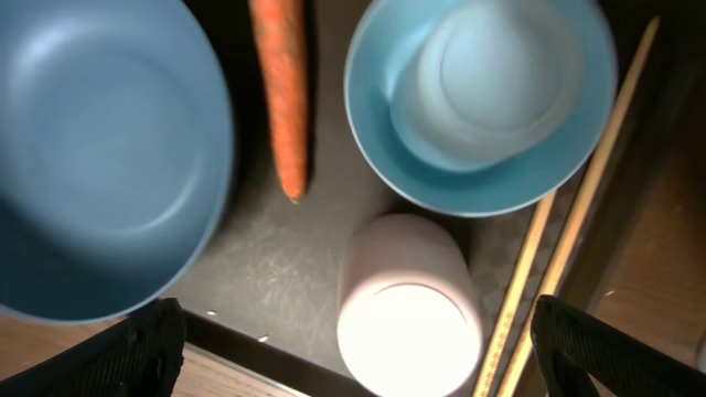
Prompt: What advance is still needed to bring the fingertips level with the white cup seen at (410,331)? Tell me briefly.
Response: Approx. 1.2 in.

Prompt: Is the white cup seen at (410,331) found on the right side of the jaws from the camera's view?
Response: yes

Prompt: What vertical offset, in the gripper frame, lies between the white cup seen at (410,331) and the gripper's approach axis? Tell me briefly.
Response: Target offset 1.3 in down.

